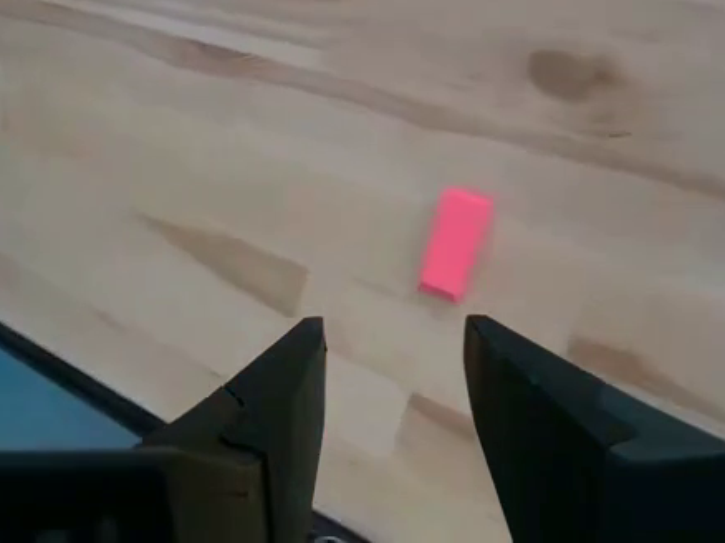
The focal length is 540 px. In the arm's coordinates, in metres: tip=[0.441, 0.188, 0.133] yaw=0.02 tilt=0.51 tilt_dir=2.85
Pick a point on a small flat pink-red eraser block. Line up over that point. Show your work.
Small flat pink-red eraser block: at (454, 244)
Spot straight below the gripper: (529, 234)
Error right in the image ≈ -0.030 m
Error up in the image ≈ -0.006 m
Image right, in the arm's axes = (cos(yaw), sin(yaw)) = (cos(0.02), sin(0.02)) = (1.000, 0.020)
Image up, in the arm's axes = (-sin(yaw), cos(yaw)) = (-0.020, 1.000)
Move = error right × image right + error up × image up = -0.030 × (1.000, 0.020) + (-0.006) × (-0.020, 1.000) = (-0.030, -0.007) m
Goal = tip + move = (0.441, 0.188) + (-0.030, -0.007) = (0.411, 0.181) m
Distance to move = √((-0.030)² + (-0.007)²) = 0.031 m
Lined up before moving (within 0.02 m)? 0.031 ≥ 0.02, so no
